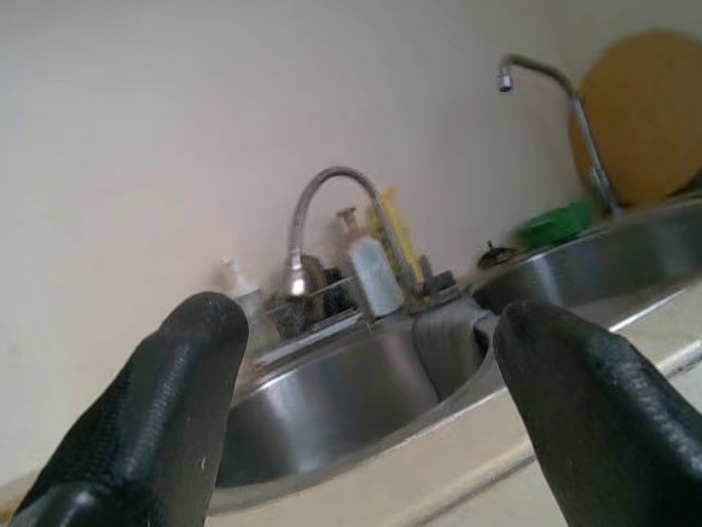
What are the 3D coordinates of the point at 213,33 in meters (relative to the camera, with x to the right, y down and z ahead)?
(-0.233, -0.388, 0.820)

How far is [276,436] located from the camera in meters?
0.66

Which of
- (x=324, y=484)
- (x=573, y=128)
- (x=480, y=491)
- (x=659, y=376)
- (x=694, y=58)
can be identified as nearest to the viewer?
(x=659, y=376)

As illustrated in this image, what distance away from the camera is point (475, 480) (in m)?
0.27

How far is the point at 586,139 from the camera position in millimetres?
882

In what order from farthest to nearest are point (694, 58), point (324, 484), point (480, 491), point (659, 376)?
point (694, 58), point (324, 484), point (480, 491), point (659, 376)

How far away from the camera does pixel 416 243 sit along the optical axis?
867 millimetres

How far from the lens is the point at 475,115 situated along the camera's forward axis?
0.92 m

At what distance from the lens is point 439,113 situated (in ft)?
2.94

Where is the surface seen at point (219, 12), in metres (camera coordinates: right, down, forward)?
(-0.224, -0.424, 0.824)

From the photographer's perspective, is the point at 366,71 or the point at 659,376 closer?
the point at 659,376

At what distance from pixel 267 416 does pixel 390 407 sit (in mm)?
175

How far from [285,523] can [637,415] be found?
11.07 inches

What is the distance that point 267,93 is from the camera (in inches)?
32.44

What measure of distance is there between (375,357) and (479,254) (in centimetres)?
31.1

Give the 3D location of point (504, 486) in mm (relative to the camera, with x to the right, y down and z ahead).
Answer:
(85, 124, 274)

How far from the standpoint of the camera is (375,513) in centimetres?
27.1

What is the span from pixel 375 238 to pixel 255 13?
1.429 feet

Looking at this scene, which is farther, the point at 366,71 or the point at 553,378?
the point at 366,71

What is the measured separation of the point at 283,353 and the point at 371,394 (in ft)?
0.47

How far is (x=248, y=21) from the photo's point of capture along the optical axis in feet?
2.72

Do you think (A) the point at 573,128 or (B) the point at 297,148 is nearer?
(B) the point at 297,148

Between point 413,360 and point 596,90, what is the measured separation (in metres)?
0.62
